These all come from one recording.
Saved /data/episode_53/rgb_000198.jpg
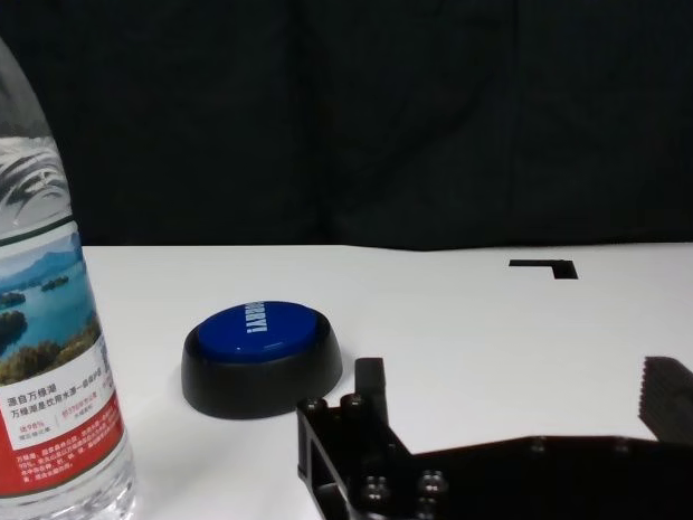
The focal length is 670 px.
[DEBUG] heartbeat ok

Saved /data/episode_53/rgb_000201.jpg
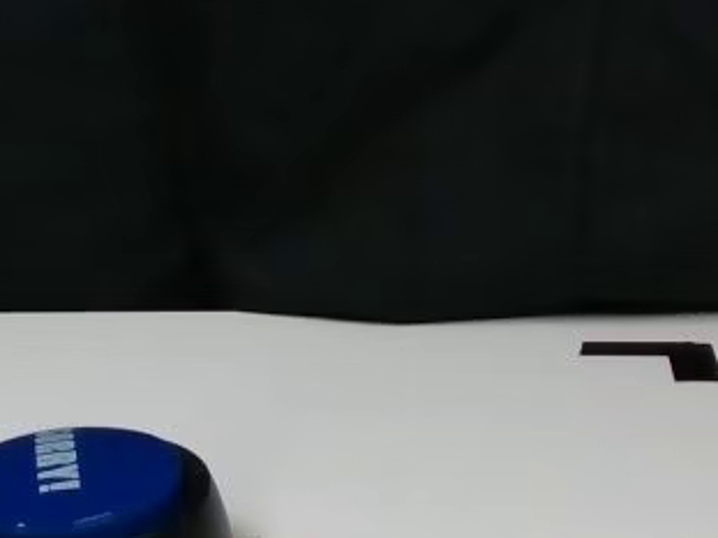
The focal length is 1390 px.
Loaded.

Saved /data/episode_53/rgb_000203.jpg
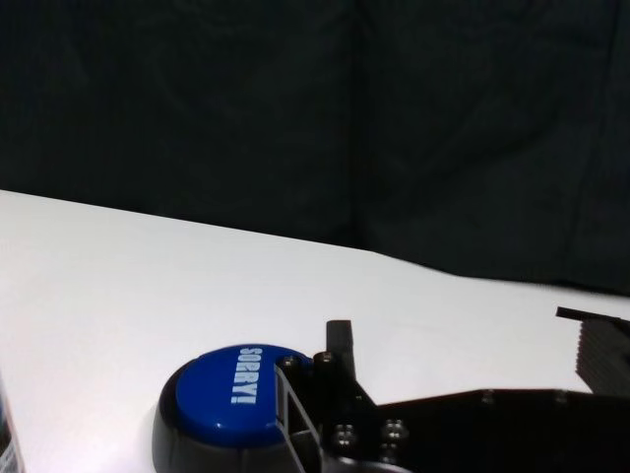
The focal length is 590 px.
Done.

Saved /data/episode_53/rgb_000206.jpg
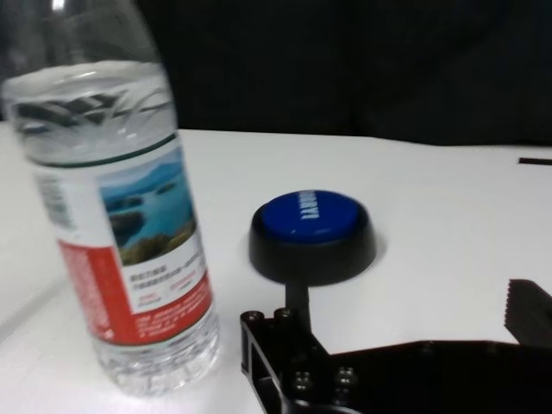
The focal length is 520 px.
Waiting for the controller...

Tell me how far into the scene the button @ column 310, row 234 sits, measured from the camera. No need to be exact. About 13 inches.
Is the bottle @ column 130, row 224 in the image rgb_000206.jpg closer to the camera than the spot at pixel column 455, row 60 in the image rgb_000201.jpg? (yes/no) Yes.
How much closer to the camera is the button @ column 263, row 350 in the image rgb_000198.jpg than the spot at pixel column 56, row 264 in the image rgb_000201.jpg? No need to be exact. 11 inches.
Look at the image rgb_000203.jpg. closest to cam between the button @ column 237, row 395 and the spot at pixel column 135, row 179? The button @ column 237, row 395.
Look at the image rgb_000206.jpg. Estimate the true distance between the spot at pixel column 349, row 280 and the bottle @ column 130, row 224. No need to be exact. About 6 inches.
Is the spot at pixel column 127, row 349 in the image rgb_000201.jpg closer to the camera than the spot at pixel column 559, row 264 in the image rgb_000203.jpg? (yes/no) No.
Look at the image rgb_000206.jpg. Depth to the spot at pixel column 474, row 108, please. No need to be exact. About 20 inches.
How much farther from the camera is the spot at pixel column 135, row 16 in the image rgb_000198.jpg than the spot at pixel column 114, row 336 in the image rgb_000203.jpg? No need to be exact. 7 inches.
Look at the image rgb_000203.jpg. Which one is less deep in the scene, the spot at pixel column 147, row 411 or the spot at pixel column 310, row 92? The spot at pixel column 147, row 411.
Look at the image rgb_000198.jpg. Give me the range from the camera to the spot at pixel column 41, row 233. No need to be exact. About 9 inches.
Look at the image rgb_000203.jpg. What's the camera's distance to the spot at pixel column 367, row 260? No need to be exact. About 19 inches.
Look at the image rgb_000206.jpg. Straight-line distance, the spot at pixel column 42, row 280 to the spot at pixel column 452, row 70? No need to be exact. About 16 inches.
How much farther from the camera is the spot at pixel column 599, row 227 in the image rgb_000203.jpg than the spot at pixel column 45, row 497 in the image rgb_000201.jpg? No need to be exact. 3 inches.
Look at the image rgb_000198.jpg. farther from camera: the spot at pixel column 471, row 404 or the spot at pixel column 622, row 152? The spot at pixel column 622, row 152.
